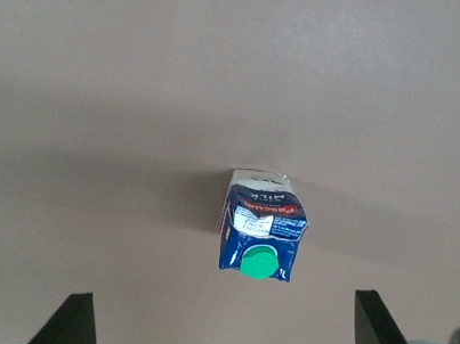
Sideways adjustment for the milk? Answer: right by 0.8 in
